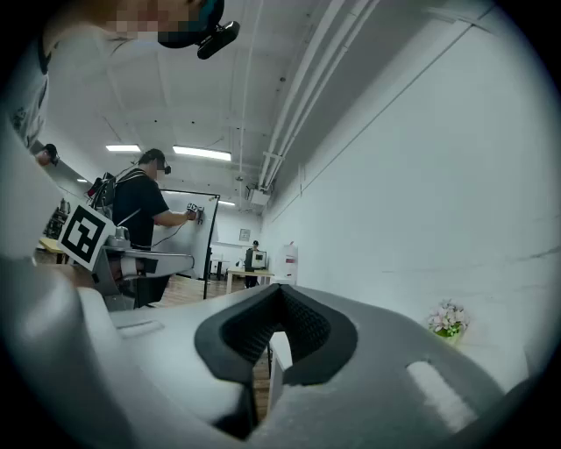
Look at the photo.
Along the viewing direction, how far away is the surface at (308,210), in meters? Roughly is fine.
It's about 1.67 m away.

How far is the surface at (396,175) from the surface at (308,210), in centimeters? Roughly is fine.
Close to 111 cm.

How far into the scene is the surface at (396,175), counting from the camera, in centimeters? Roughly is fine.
62 cm.

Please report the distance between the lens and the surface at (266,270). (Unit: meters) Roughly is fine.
About 3.06 m from the camera.

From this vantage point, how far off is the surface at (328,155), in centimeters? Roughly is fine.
Somewhere near 137 cm.

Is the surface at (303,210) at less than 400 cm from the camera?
Yes

